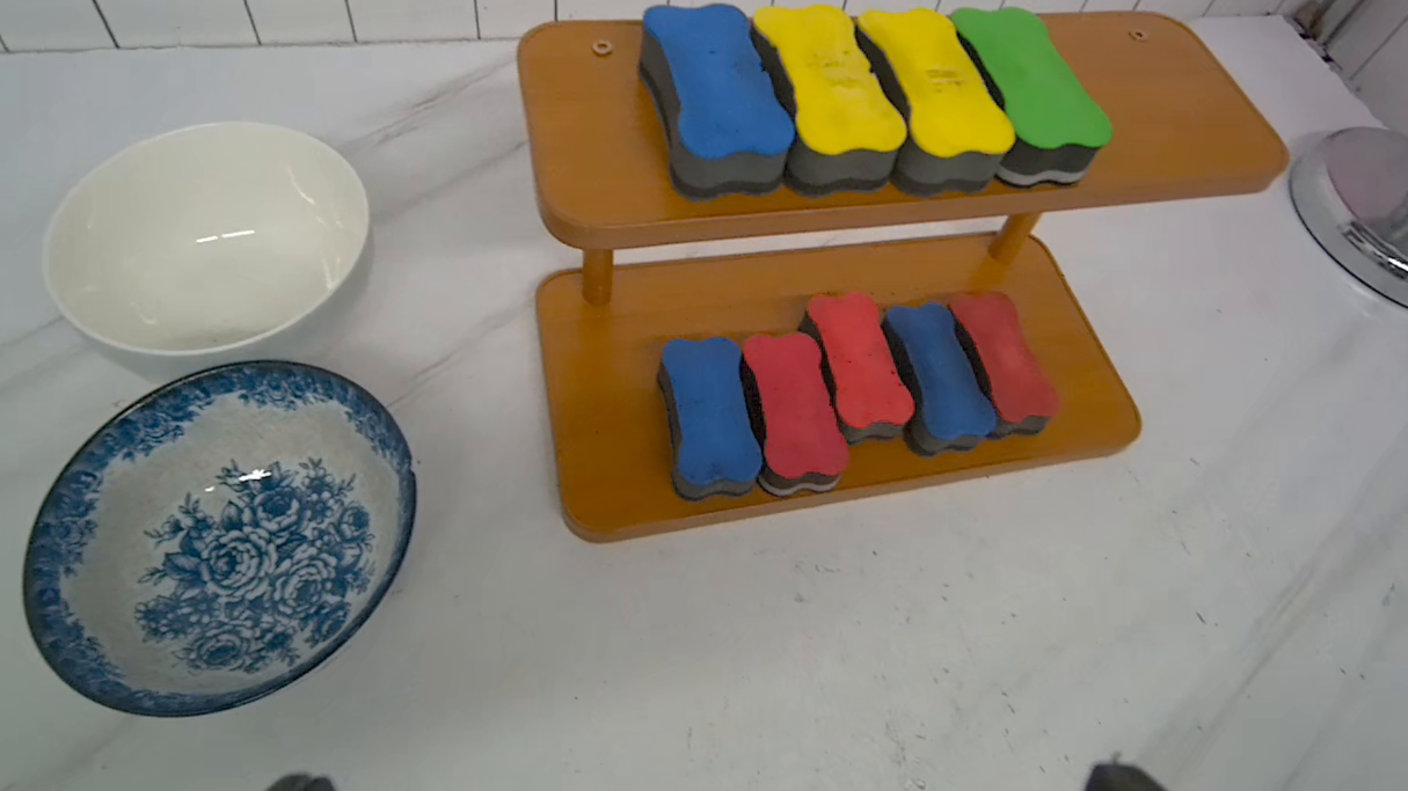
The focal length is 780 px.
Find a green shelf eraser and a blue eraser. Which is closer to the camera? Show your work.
Green shelf eraser: pixel (1029, 82), depth ≈ 27.6 cm
Blue eraser: pixel (708, 82), depth ≈ 24.9 cm
Compare the depths: 24.9 < 27.6
Closer: blue eraser
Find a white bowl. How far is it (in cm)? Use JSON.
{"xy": [205, 251], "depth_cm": 35.8}
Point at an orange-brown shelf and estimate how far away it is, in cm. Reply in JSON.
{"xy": [1198, 132], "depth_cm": 30.5}
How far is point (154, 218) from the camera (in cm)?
33.9
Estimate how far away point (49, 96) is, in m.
0.421
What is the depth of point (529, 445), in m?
0.353
